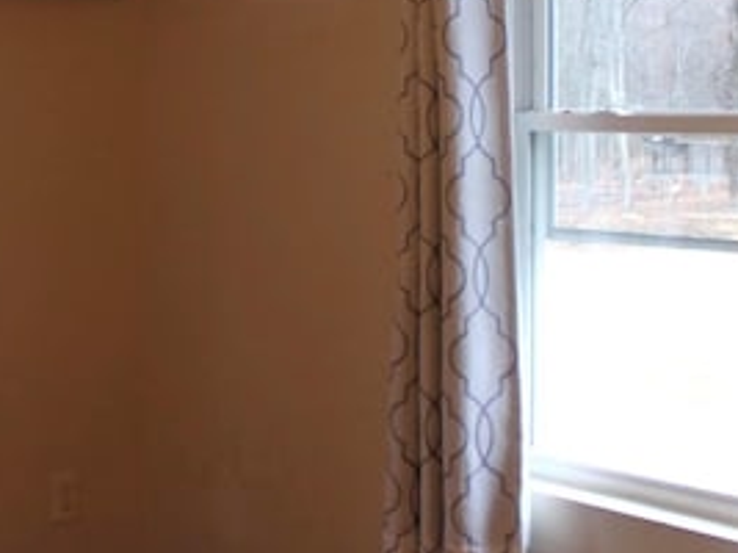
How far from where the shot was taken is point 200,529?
13.2ft

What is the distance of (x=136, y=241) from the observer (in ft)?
13.3

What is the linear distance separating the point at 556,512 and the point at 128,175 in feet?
5.07

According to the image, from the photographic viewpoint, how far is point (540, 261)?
10.5 feet

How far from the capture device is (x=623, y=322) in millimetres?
3105

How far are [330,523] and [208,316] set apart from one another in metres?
0.64

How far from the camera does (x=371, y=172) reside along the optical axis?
11.4ft

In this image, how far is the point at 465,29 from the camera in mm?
3023

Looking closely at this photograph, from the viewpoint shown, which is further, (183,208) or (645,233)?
(183,208)

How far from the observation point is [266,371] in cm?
377

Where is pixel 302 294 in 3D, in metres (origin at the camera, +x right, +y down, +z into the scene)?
(-0.16, 0.04, 3.66)

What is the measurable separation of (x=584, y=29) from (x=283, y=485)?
138cm

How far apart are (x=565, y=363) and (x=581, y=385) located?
0.06 m

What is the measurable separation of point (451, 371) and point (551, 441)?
0.32m

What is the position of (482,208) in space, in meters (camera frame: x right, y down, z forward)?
(0.22, -0.14, 3.06)

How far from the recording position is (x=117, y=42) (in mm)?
3954

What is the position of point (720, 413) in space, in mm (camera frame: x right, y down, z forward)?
(656, 255, 2962)

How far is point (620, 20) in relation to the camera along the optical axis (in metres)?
3.02

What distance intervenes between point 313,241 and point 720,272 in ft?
3.43

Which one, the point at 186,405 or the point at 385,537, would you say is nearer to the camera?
the point at 385,537

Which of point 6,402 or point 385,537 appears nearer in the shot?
point 385,537
